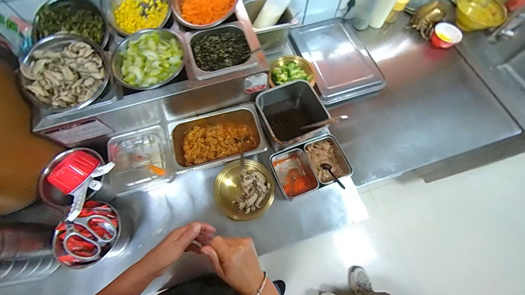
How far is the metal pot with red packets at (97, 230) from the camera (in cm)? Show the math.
Opposite edges: (53, 233), (133, 233)
True size ≈ 20.8 cm
Size in the image = 133 − 53 = 80 px
Focal length ≈ 220 px
Distance = focal length × true size / size in the image = 220 × 20.8 / 80 = 57.2 cm
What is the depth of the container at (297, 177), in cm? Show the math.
Opposite edges: (283, 150), (303, 194)
True size ≈ 14.8 cm
Size in the image = √((303 − 283)² + (194 − 150)²) = 48 px
Distance = focal length × true size / size in the image = 220 × 14.8 / 48 = 67.8 cm
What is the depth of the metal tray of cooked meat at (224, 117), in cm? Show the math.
Opposite edges: (173, 149), (261, 126)
True size ≈ 27.9 cm
Size in the image = √((261 − 173)² + (149 − 126)²) = 91 px
Distance = focal length × true size / size in the image = 220 × 27.9 / 91 = 67.5 cm
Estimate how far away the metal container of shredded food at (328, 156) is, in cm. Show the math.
Opposite edges: (318, 137), (339, 180)
True size ≈ 15.1 cm
Size in the image = √((339 − 318)² + (180 − 137)²) = 48 px
Distance = focal length × true size / size in the image = 220 × 15.1 / 48 = 69.2 cm
